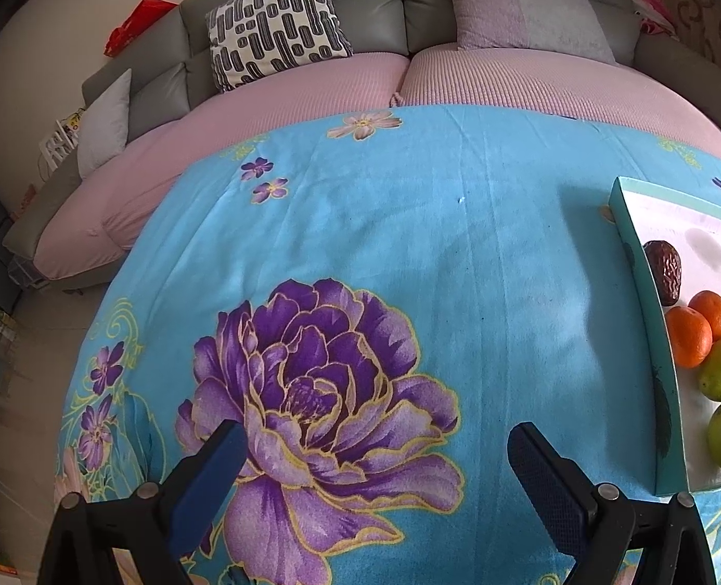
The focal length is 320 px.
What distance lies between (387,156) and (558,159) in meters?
0.173

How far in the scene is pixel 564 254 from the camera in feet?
0.629

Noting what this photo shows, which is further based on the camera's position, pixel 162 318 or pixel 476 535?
pixel 162 318

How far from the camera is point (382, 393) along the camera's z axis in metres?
0.168

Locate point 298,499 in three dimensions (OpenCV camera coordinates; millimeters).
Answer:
(-34, 107, 140)

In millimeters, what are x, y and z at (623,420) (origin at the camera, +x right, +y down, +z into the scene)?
(144, 65, 120)

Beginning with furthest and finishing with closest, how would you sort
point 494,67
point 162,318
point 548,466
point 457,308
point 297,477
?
1. point 494,67
2. point 162,318
3. point 457,308
4. point 297,477
5. point 548,466

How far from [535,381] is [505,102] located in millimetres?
420

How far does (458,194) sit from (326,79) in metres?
0.501

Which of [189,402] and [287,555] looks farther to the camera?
[189,402]

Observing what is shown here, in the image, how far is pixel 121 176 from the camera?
65.8cm

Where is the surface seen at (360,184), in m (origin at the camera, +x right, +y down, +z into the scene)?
(-0.001, -0.100, 0.283)

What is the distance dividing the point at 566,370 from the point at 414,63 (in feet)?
2.575

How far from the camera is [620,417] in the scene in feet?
0.398

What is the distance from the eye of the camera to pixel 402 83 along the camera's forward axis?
592mm

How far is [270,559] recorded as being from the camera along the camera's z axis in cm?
12.0

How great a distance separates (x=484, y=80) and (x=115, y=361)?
2.024 feet

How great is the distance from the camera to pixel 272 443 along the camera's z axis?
0.531 ft

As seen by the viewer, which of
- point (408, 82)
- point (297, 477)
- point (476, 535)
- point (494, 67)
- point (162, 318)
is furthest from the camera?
point (408, 82)

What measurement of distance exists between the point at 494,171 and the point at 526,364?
184 millimetres

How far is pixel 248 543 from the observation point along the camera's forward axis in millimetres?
127

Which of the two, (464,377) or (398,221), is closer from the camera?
(464,377)

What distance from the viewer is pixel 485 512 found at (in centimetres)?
11.7
